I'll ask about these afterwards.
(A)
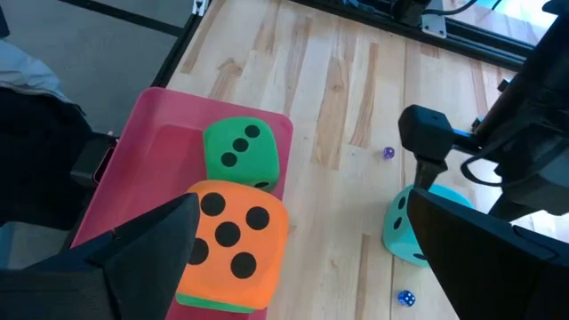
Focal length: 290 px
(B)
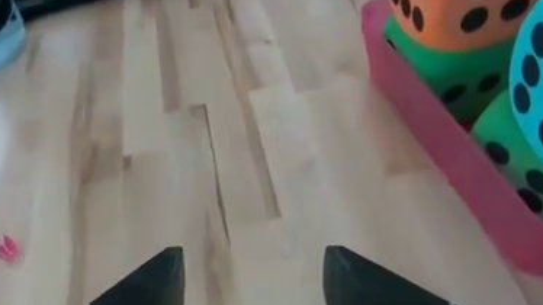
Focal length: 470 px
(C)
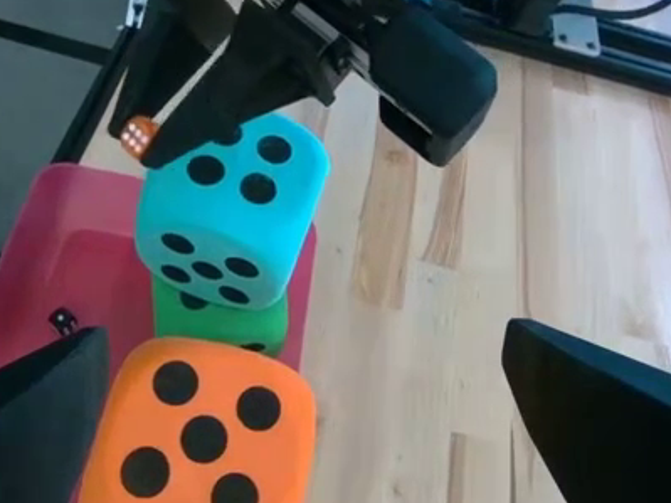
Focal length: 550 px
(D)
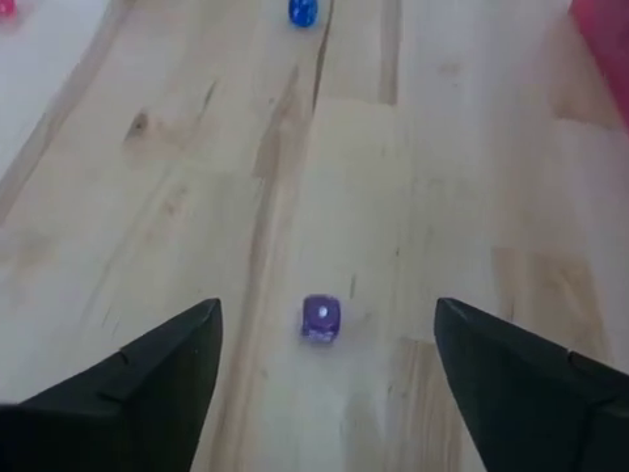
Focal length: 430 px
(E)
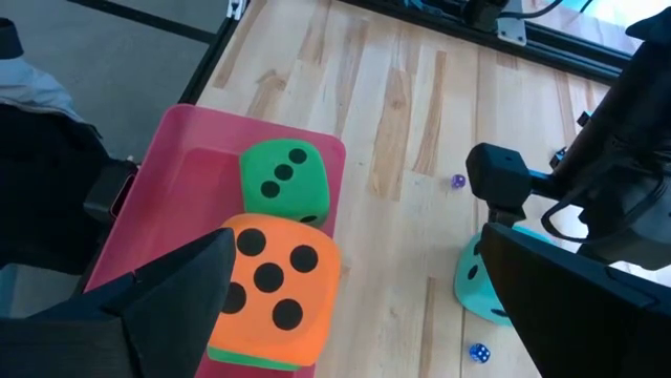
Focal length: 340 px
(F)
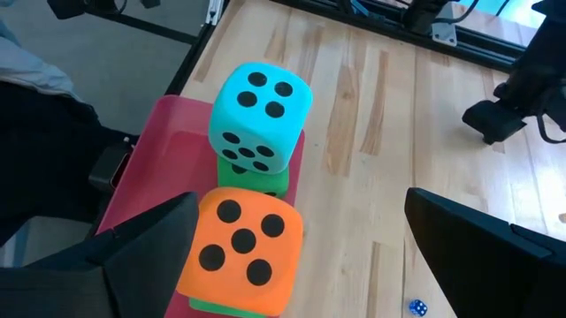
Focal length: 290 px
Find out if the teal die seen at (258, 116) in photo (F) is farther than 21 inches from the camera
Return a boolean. False
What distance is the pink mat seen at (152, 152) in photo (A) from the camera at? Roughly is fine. About 15 inches.
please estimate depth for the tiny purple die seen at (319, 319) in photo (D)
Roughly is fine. About 6 inches.
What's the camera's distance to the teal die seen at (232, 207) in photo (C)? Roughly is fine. About 10 inches.
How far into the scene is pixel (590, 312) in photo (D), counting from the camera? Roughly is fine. About 7 inches.
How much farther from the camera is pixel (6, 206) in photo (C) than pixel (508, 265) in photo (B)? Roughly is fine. 36 inches.
